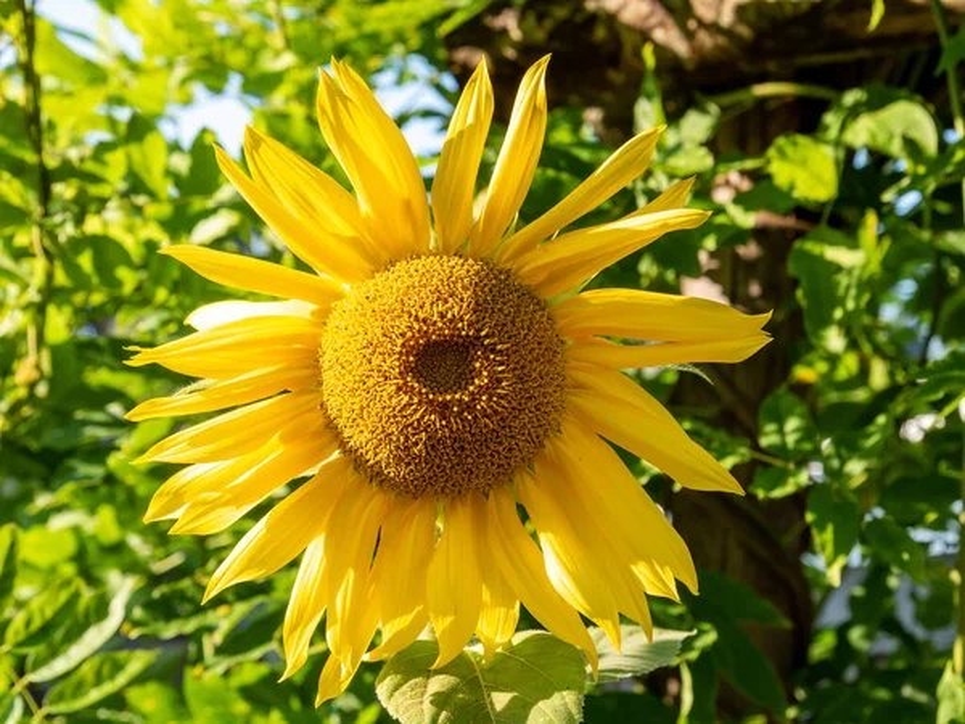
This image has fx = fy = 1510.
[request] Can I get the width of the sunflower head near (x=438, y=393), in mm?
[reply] Close to 216 millimeters.
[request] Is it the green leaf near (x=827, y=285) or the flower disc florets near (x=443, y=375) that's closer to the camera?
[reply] The flower disc florets is closer.
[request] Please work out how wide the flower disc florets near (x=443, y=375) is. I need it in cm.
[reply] About 9 centimeters across.
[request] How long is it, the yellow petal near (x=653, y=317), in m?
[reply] It's 0.07 meters long.
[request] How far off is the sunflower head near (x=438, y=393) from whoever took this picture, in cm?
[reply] Looks like 56 centimeters.
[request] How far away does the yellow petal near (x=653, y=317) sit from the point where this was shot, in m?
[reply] Close to 0.53 meters.
